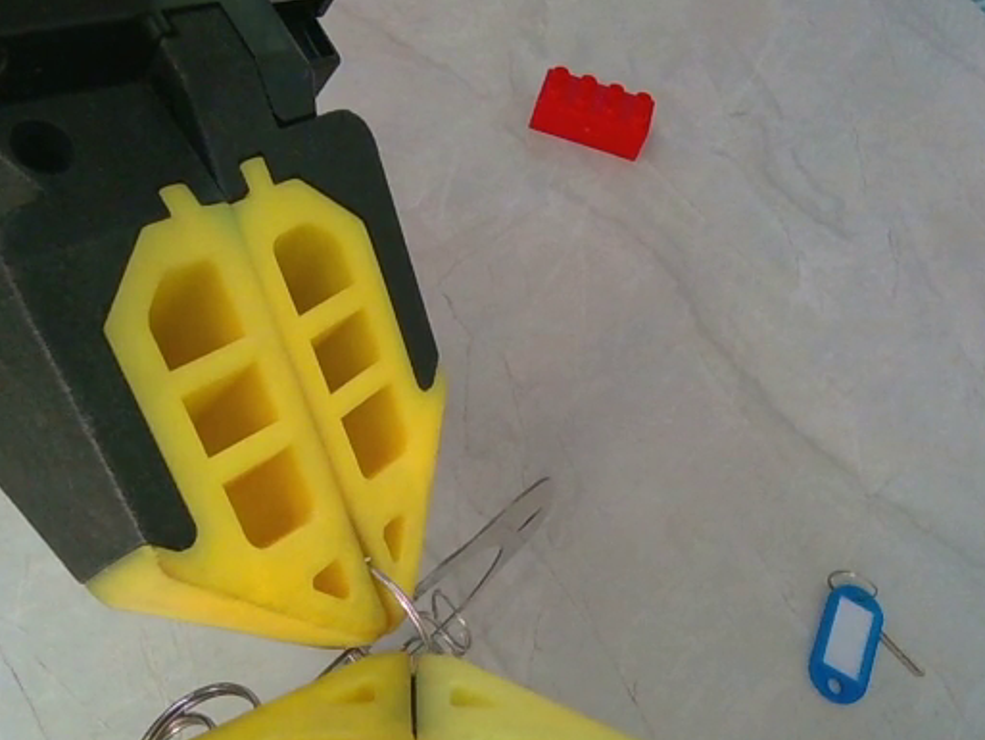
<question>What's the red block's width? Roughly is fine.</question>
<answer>Roughly 34 mm</answer>
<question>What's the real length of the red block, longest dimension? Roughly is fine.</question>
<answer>Roughly 64 mm</answer>
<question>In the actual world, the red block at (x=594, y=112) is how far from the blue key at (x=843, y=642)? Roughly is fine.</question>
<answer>Roughly 291 mm</answer>
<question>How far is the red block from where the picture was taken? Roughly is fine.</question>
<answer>Roughly 415 mm</answer>
